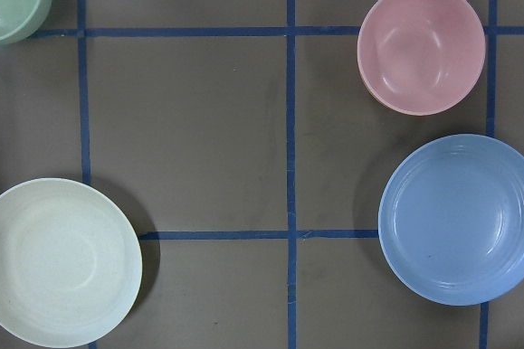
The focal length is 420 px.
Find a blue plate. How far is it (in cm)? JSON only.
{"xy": [464, 205], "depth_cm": 50.8}
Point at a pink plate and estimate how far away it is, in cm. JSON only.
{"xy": [420, 47], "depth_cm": 48.8}
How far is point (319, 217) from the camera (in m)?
0.51
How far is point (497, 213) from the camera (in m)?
0.51
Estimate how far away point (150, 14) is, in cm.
49.2
